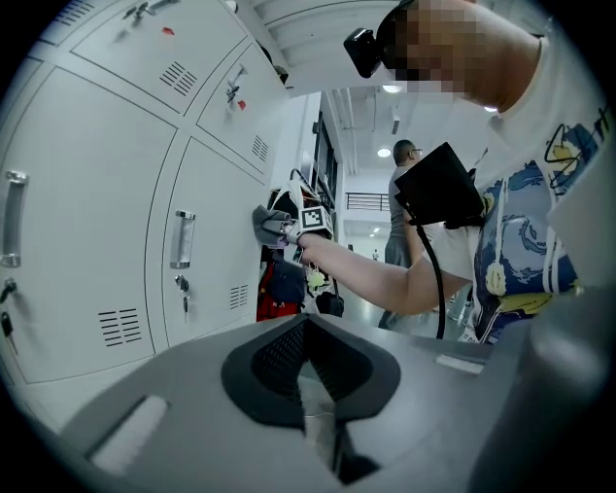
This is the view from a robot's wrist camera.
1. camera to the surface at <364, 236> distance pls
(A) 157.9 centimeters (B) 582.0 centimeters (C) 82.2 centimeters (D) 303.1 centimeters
(B) 582.0 centimeters
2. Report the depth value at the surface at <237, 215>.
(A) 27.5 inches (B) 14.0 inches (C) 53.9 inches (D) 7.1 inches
(B) 14.0 inches
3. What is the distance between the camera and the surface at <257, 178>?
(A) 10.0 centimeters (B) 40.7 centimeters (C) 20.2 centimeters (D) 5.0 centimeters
(B) 40.7 centimeters
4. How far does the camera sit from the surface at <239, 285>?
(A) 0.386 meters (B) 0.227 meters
(A) 0.386 meters
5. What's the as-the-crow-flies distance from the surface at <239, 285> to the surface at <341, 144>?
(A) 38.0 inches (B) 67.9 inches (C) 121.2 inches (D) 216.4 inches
(D) 216.4 inches
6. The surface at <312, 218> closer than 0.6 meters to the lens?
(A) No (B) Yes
(B) Yes
